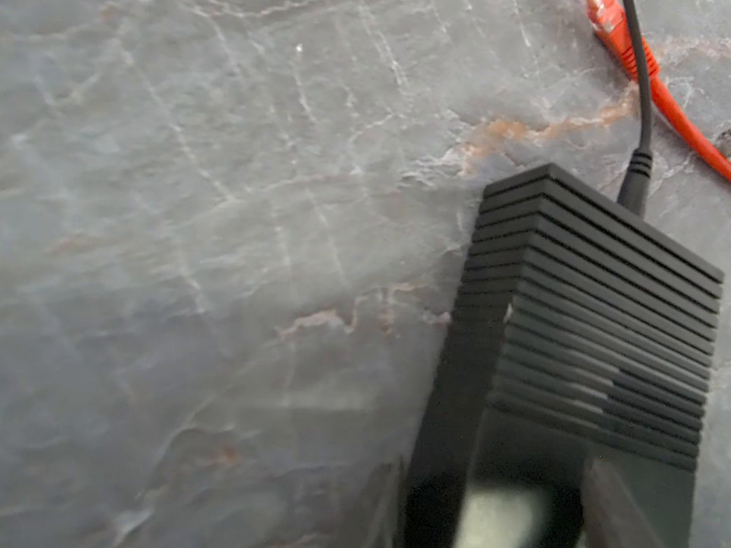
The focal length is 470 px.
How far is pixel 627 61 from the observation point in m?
0.132

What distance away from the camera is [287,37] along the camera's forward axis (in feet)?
0.353

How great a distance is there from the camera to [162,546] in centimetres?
9.7

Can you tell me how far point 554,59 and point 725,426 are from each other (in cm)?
13.2

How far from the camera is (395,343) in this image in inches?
4.35

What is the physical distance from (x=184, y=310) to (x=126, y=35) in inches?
1.97

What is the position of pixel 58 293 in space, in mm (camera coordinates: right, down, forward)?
(-49, 2, 95)

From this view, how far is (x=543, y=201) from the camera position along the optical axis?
9.4cm

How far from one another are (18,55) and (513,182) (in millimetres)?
94

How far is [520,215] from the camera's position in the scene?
0.099 meters

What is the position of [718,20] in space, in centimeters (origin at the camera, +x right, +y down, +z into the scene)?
(14.7, -9.9, 16.0)

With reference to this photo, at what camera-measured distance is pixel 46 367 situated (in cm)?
9.4

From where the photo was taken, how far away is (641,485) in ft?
0.312

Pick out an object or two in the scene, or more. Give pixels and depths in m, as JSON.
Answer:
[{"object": "ribbed black switch", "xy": [595, 280], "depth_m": 0.096}, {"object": "counter", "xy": [97, 179], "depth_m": 0.097}]

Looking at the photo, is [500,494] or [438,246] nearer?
[500,494]

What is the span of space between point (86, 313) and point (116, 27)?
4.9 centimetres
